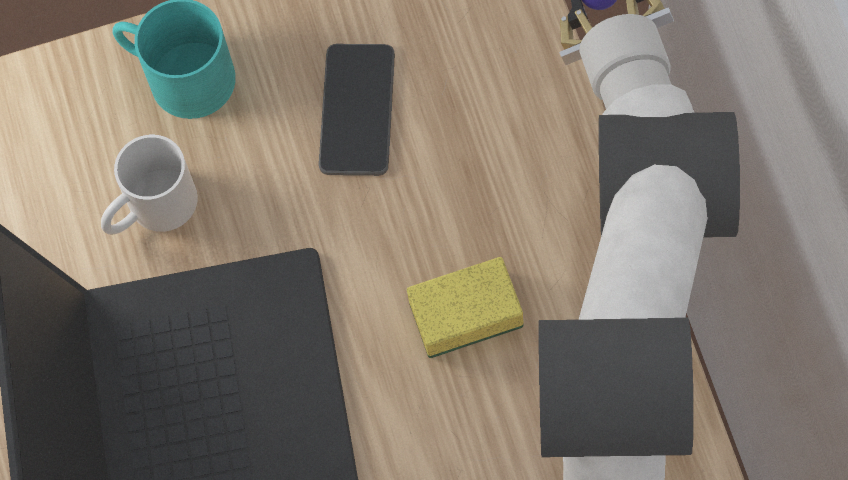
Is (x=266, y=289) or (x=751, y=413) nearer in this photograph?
(x=266, y=289)

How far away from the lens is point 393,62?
235.6cm

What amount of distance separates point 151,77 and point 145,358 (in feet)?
0.924

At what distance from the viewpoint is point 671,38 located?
2.678m

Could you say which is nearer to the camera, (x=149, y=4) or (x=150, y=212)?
(x=150, y=212)

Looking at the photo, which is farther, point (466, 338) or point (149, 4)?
point (149, 4)

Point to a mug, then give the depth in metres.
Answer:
[152,186], 2.323 metres

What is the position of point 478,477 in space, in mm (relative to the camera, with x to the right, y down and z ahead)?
(52, 226, 2189)

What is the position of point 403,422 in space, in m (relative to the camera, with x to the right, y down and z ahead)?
(-0.020, 0.176, 2.214)

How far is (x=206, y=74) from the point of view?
228.1cm

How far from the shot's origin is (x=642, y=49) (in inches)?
80.83

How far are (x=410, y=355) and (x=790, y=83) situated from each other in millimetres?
449

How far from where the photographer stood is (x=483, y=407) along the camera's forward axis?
2.215 meters

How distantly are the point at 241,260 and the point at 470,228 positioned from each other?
0.754 ft

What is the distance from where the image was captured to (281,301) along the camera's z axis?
7.407 ft

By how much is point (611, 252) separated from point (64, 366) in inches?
22.45

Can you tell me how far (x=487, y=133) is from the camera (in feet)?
7.631

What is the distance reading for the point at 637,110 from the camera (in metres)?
2.012
